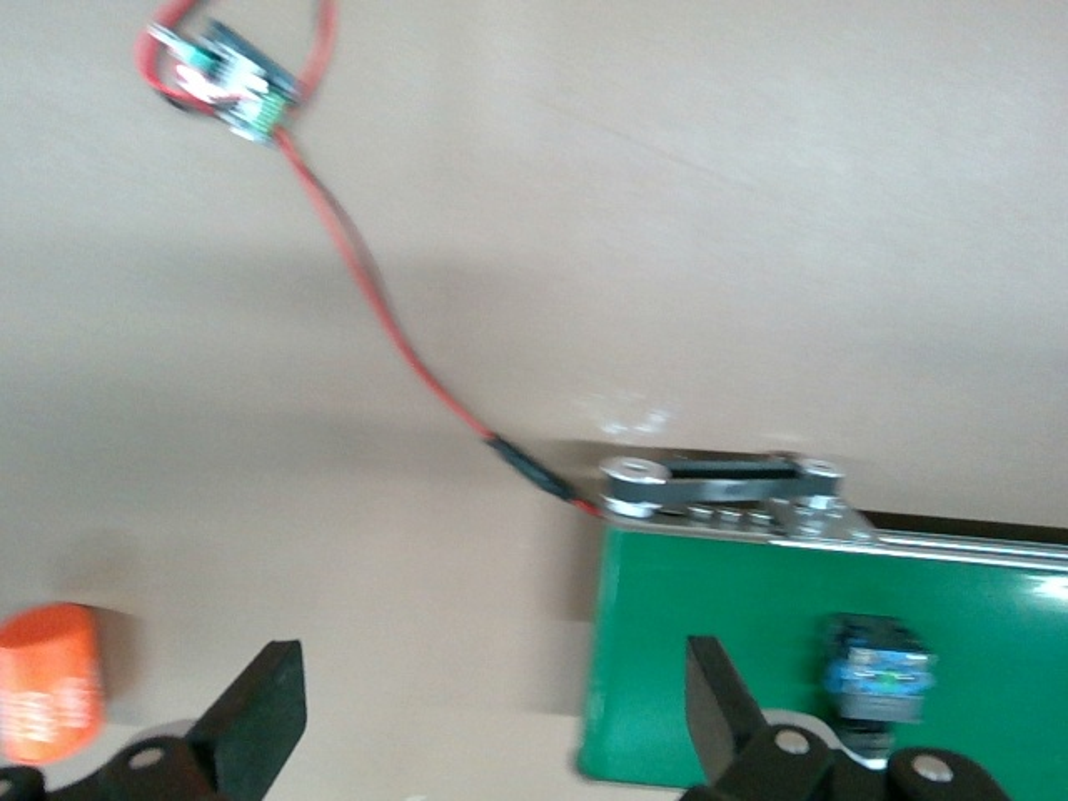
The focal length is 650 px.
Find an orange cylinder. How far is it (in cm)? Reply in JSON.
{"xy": [54, 681], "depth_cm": 37.6}
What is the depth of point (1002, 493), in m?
0.368
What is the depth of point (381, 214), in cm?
33.3
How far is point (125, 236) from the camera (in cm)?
33.9
